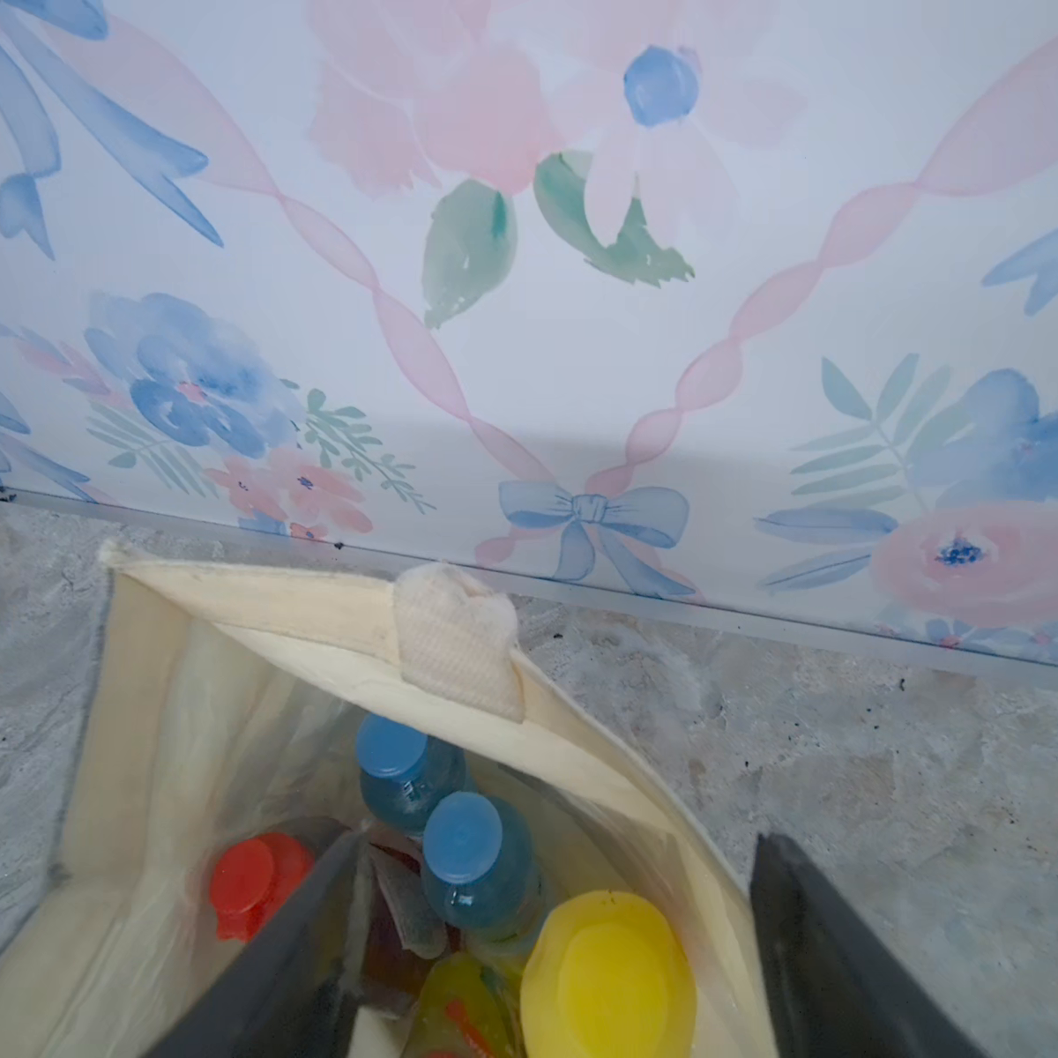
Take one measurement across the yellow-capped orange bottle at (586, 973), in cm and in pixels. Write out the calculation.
True span ≈ 4.6 cm
Edges: (520, 973), (692, 973)
Span in the image = 692 − 520 = 172 px
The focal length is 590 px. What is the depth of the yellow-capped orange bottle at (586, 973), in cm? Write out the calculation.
Distance = focal length × true span ÷ span in the image = 590 × 4.6 ÷ 172 = 15.8 cm
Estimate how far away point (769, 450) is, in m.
0.380
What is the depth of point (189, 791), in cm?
20.3
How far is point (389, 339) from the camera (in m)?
0.375
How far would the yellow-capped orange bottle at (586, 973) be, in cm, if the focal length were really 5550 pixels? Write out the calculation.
Distance = focal length × true span ÷ span in the image = 5550 × 4.6 ÷ 172 = 148.4 cm
